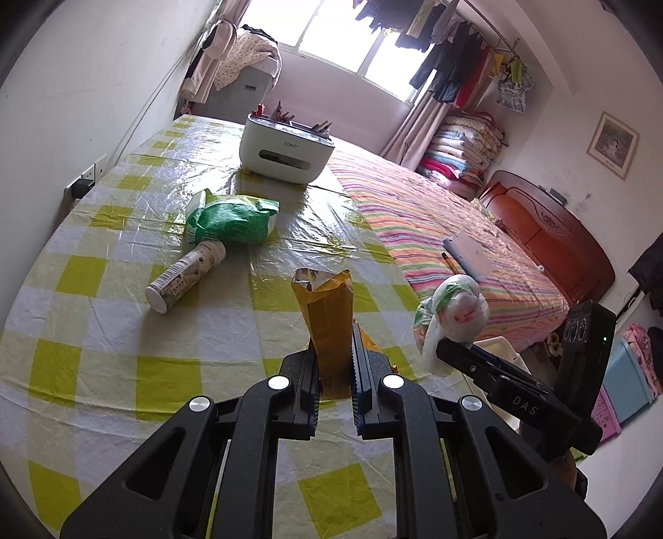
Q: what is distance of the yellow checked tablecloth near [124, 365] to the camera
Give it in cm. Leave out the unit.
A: 14.3
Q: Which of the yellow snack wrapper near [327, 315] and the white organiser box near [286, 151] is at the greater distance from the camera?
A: white organiser box
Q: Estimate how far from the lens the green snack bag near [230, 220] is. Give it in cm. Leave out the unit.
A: 27.1
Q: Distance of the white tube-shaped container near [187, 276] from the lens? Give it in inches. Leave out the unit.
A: 8.4
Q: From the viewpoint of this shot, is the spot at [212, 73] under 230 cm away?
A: yes
